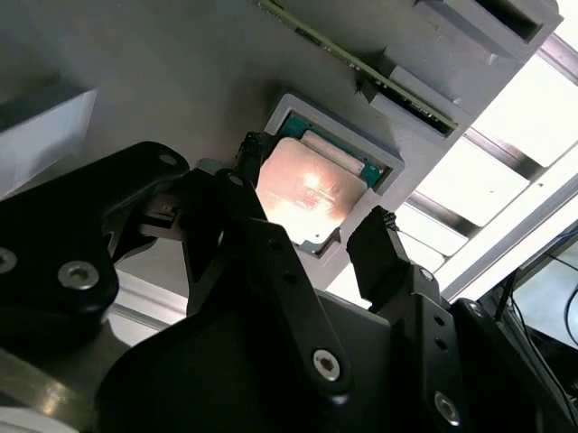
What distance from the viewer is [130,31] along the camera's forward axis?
5.29 inches

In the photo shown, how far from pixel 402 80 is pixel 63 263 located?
110mm

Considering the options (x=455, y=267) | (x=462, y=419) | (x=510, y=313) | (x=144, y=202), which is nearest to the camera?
(x=462, y=419)

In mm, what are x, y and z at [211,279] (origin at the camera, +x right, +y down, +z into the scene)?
(-21, 18, 98)

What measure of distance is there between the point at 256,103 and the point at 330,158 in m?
0.04

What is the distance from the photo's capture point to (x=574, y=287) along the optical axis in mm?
1130

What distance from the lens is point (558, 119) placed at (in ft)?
0.50

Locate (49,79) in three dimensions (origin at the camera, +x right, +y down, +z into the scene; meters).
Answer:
(-0.098, -0.055, 0.145)

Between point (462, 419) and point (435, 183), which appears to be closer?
point (462, 419)

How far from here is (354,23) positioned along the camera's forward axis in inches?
5.10

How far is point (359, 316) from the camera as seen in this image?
0.09m

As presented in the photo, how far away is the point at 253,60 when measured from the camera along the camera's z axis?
0.14 metres

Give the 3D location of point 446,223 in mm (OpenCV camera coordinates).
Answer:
(83, 4, 186)

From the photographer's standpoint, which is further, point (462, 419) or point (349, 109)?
point (349, 109)

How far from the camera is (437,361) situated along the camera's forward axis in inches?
3.02

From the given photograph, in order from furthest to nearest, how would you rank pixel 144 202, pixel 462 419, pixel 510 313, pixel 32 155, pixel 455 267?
pixel 510 313 > pixel 455 267 > pixel 32 155 > pixel 144 202 > pixel 462 419

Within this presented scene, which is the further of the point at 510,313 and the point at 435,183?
the point at 510,313

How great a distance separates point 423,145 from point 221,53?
0.09 m

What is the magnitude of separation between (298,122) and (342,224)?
0.193ft

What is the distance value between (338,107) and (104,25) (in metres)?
0.10

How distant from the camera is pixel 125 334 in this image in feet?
0.79

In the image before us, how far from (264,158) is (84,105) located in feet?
0.26

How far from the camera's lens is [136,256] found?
0.19m
